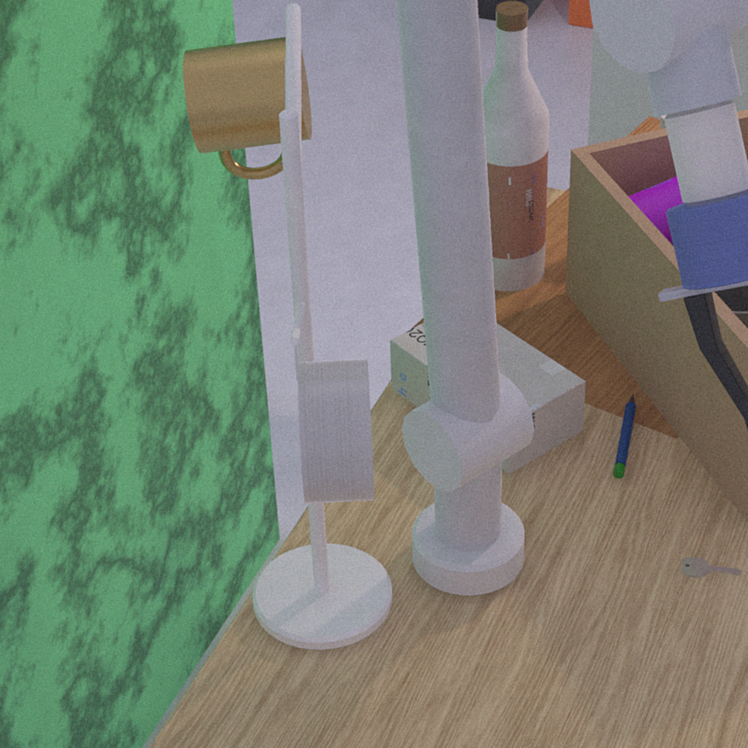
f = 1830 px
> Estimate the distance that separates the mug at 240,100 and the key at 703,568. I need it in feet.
1.8 feet.
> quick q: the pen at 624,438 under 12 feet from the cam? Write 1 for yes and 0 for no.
1
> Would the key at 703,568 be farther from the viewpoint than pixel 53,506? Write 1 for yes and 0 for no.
0
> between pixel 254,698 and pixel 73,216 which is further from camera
Pixel 73,216.
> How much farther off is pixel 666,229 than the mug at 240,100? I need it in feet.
1.1 feet.
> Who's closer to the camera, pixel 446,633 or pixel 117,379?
Pixel 446,633.
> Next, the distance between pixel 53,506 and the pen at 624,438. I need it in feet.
2.1 feet.
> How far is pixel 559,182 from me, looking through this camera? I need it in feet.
10.8 feet.
